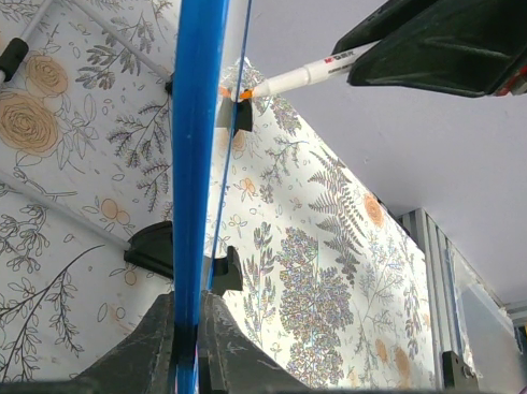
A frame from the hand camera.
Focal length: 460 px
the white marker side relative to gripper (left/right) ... Right
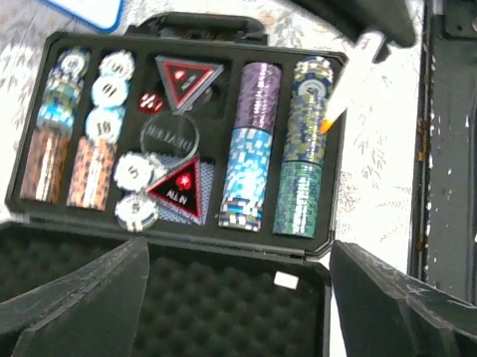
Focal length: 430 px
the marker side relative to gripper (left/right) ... Right
